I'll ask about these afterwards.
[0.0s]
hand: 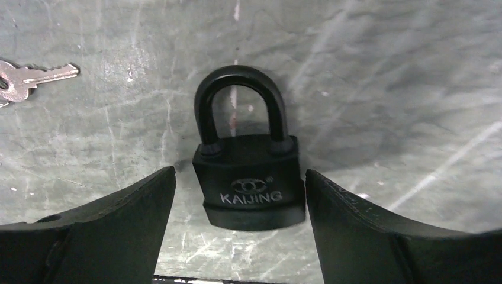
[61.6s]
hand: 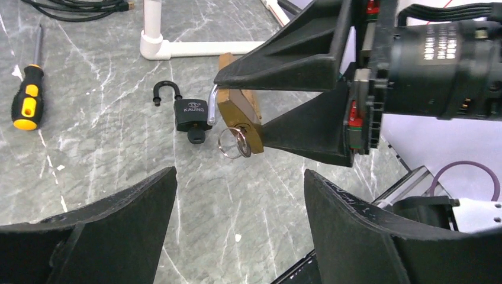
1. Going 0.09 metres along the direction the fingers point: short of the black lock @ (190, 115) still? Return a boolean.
True
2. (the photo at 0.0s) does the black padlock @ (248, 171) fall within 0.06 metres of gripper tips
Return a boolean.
True
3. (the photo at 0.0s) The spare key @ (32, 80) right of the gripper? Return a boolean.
False
